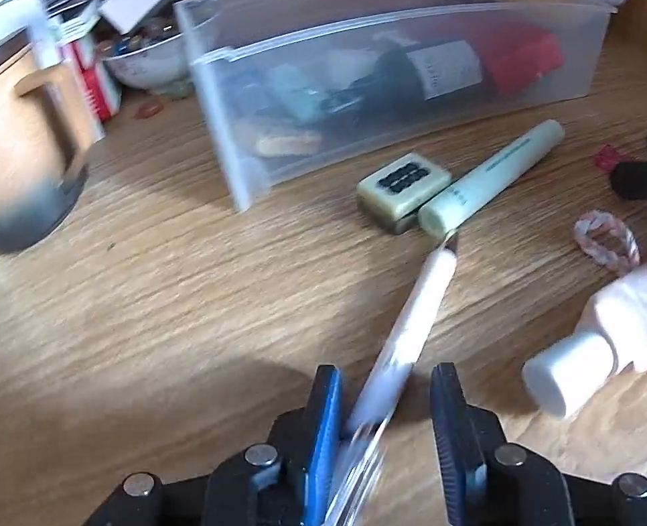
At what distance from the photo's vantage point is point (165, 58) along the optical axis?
0.267 m

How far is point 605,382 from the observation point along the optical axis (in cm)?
11.2

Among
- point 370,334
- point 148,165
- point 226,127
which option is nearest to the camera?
point 370,334

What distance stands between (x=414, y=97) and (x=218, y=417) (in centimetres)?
16.9

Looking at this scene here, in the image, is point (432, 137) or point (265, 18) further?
point (265, 18)

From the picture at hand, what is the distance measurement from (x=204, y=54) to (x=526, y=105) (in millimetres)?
193

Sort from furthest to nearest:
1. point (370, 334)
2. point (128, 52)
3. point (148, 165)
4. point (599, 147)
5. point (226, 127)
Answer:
point (128, 52)
point (148, 165)
point (599, 147)
point (226, 127)
point (370, 334)

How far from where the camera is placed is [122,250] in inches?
7.52

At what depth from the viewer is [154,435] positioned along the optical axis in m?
0.128

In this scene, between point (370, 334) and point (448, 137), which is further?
point (448, 137)

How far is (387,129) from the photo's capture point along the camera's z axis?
0.202 m

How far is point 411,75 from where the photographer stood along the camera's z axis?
18.0cm

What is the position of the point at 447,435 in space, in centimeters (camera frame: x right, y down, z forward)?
(2.5, 3.7, 7.9)

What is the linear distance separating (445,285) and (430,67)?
111 millimetres

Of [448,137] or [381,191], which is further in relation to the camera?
[448,137]

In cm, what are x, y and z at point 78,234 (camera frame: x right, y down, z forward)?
(-14.3, -1.7, 20.7)

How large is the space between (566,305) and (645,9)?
0.405 metres

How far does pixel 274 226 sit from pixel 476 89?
132mm

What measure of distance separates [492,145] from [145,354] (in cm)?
19.8

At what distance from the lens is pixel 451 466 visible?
2.87 inches

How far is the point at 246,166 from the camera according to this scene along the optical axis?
18.3 centimetres

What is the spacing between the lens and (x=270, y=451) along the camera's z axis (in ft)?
0.247

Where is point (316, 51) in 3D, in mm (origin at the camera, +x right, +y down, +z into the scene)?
(-5, -86, 153)
